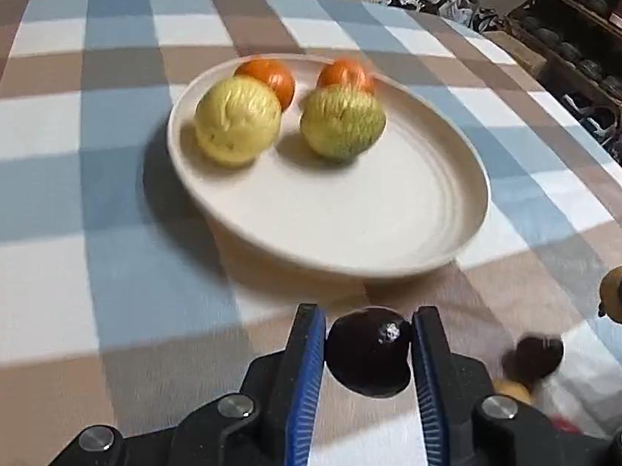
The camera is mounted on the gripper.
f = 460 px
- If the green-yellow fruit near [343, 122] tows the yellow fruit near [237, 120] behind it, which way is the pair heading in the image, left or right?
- Right
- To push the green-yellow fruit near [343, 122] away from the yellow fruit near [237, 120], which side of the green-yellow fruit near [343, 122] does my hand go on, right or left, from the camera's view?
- Left
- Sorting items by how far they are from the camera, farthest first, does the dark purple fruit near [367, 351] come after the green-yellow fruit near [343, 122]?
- Yes
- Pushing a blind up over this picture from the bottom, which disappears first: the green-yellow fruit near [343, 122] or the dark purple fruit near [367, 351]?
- The dark purple fruit
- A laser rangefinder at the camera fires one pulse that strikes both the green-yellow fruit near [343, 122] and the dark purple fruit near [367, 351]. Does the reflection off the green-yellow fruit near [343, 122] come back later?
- Yes
